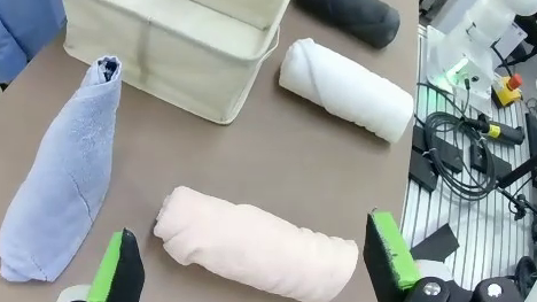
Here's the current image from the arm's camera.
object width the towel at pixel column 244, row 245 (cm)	8.1
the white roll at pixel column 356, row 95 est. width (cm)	8.8
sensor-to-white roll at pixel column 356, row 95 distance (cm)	58.7
